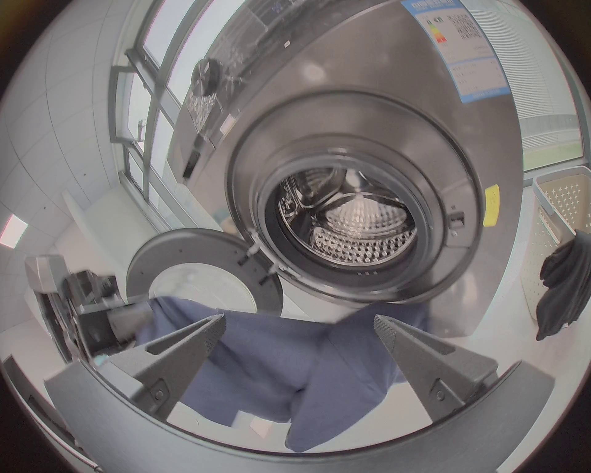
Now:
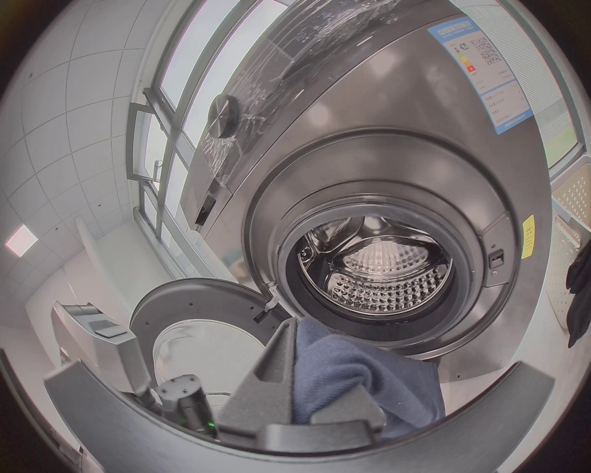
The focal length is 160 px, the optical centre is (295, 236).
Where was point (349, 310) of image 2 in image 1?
[326, 260]
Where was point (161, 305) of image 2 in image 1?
[154, 256]
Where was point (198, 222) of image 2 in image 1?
[184, 175]
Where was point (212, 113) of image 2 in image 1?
[195, 76]
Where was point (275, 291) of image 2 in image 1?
[256, 238]
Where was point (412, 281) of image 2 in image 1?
[388, 240]
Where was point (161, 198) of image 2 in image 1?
[147, 159]
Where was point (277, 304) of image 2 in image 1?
[259, 250]
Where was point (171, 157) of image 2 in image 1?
[156, 115]
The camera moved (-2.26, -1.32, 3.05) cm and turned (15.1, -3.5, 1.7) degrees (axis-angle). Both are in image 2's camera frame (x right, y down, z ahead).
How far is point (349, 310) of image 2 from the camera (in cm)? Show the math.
Same point in image 1: (326, 260)
Lens distortion: too large to triangulate
Estimated depth ≈ 37.0 cm
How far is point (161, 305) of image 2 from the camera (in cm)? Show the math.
Same point in image 1: (154, 256)
Lens distortion: too large to triangulate
Estimated depth ≈ 25.7 cm
